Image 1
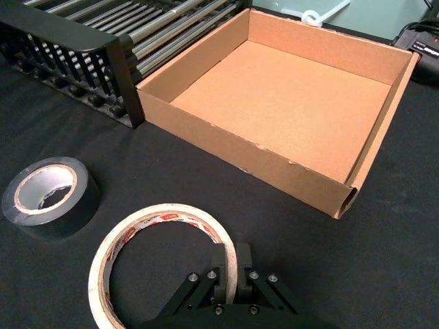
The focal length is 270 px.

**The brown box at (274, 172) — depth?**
20.2 centimeters

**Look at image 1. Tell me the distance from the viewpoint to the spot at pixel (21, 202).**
18.8 centimeters

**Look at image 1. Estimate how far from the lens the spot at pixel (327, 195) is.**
18.4 centimeters

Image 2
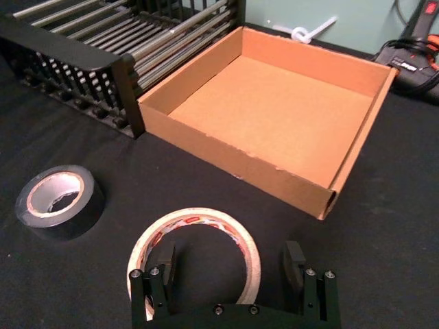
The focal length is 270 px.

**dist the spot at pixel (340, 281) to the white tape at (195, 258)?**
10.3 centimeters

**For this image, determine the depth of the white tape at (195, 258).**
20.0 centimeters

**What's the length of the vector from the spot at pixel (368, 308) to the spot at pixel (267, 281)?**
6.6 centimeters

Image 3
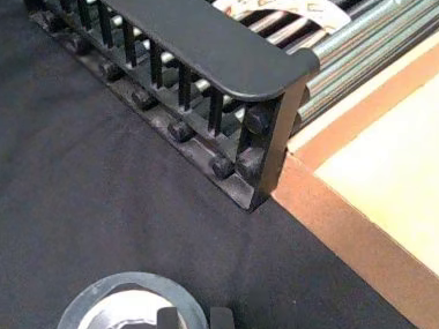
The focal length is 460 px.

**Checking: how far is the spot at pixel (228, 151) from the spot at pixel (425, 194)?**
10.4 centimeters

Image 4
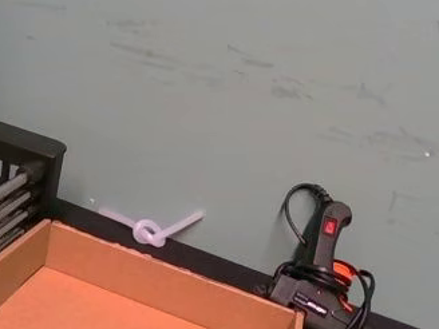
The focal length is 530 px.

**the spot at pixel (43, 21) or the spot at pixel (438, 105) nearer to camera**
the spot at pixel (438, 105)

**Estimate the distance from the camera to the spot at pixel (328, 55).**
40.4 centimeters

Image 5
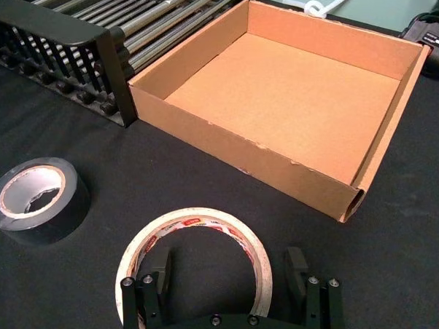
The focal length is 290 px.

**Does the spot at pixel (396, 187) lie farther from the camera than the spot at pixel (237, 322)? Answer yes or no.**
yes

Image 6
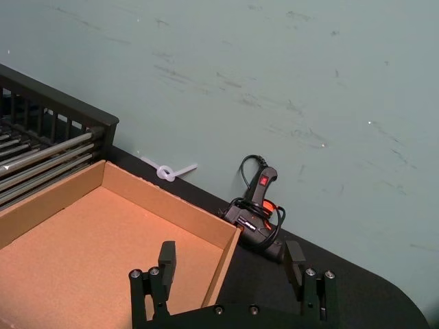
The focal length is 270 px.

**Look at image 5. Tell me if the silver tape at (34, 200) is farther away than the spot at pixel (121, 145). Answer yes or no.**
no

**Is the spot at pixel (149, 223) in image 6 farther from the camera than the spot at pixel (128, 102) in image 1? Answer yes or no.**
yes

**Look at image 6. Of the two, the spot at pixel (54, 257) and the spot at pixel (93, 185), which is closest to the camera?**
the spot at pixel (54, 257)

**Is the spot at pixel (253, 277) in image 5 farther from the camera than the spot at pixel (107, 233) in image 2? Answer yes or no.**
no

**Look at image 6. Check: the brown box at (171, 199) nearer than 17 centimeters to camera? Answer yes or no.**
no

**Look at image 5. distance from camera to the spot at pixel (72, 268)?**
18.1 centimeters

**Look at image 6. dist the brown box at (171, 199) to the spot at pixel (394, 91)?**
29.8 centimeters

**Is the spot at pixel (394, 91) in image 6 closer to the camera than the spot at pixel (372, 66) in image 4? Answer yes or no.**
yes

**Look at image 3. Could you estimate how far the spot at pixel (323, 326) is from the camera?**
19.4 centimeters

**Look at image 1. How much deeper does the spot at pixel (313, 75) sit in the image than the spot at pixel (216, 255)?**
14.3 centimeters

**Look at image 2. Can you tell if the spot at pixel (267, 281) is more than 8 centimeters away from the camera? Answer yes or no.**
yes

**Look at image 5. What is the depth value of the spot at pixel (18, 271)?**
18.0 centimeters

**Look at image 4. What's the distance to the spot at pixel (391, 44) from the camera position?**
39.2 centimeters

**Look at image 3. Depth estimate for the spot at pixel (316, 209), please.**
21.0 centimeters

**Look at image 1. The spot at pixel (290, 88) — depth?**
29.5 centimeters

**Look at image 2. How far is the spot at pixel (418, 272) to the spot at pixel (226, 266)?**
13.5 centimeters

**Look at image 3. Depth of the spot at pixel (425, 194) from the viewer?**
23.9 centimeters

